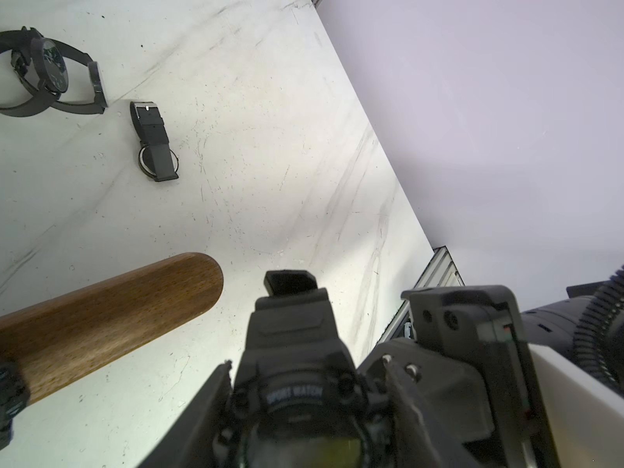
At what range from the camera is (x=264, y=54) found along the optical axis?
0.478 metres

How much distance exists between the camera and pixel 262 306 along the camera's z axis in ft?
0.310

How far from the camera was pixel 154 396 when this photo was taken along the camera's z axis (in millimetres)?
246

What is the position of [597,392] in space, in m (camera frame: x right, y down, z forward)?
(0.089, 0.046, 0.083)

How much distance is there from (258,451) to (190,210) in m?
0.289

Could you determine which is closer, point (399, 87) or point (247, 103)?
point (247, 103)

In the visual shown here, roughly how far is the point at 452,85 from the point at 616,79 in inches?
10.10

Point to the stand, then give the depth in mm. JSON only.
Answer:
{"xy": [104, 316], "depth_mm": 173}

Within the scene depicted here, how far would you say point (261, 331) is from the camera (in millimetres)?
86

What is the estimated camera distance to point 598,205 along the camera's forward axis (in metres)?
0.522

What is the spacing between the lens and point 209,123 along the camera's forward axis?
0.364 m

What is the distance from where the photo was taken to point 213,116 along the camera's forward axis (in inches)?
14.65

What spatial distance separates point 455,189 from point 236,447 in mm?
725

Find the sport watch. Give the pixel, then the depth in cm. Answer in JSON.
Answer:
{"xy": [295, 388], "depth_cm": 7.0}

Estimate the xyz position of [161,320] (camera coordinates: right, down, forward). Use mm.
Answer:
(-112, 60, 196)

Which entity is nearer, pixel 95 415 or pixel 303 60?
pixel 95 415

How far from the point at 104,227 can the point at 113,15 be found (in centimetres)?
25.8

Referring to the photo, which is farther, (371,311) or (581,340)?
(371,311)

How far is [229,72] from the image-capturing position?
41.4cm
